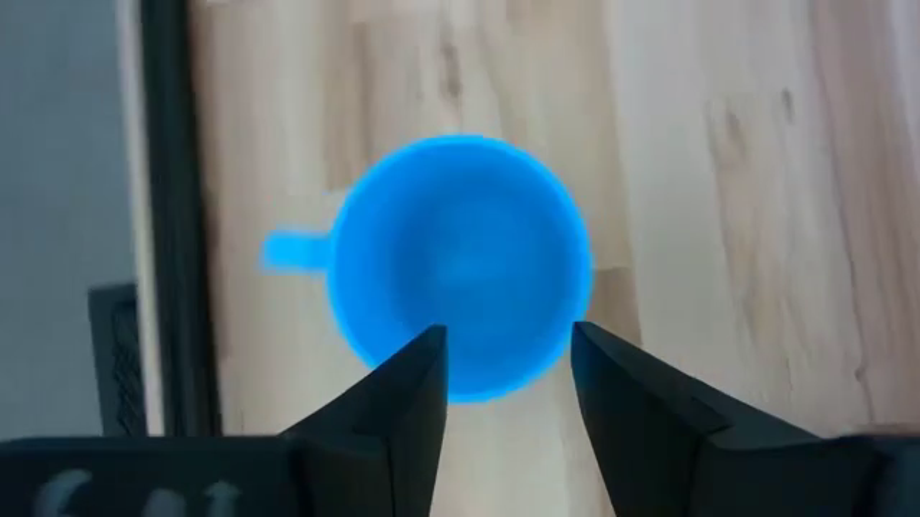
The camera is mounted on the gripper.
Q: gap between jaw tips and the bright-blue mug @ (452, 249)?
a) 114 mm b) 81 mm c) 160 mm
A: b)
